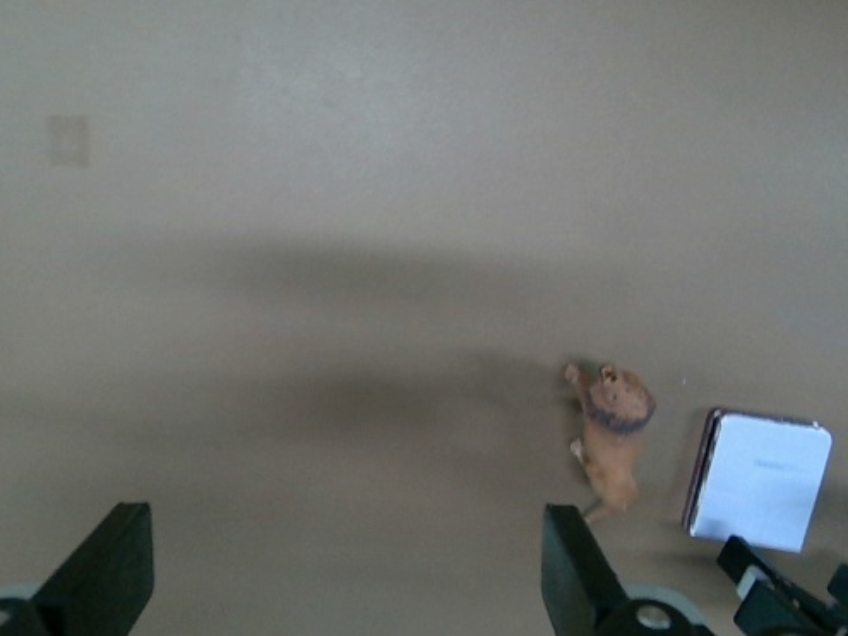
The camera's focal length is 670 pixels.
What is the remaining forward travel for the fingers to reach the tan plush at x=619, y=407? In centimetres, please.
Roughly 19.3 centimeters
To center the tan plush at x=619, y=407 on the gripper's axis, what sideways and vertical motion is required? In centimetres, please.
Right 13.4 centimeters, then down 3.0 centimeters
